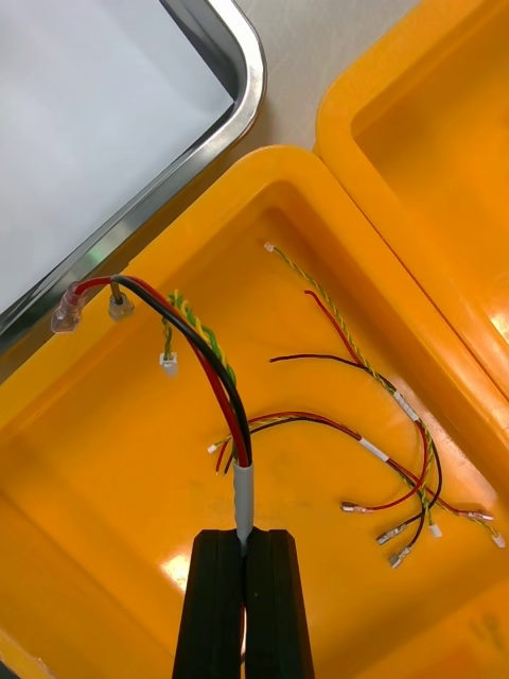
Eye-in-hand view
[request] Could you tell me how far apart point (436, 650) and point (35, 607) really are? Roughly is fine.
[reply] 27 cm
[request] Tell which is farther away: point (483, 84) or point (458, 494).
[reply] Point (458, 494)
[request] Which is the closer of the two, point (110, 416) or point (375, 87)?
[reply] Point (375, 87)
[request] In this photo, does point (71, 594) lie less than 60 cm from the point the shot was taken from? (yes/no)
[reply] Yes
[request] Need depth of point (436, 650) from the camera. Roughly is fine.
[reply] 29 cm
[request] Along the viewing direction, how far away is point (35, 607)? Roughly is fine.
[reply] 26 cm
